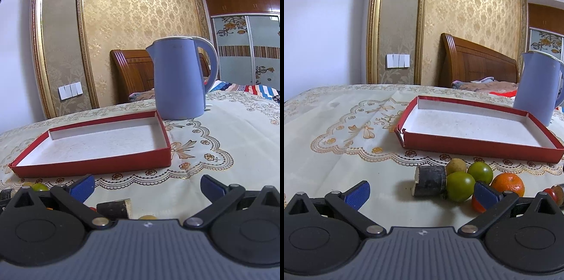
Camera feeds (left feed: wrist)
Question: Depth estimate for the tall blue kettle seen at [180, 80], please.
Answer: about 0.395m

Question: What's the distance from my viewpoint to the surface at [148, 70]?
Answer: about 1.414m

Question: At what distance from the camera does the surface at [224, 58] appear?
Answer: about 2.862m

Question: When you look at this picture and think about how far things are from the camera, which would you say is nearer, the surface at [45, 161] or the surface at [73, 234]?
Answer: the surface at [73, 234]

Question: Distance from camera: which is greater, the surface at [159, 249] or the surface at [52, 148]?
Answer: the surface at [52, 148]

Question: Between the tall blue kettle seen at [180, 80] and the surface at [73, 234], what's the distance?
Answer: about 0.418m

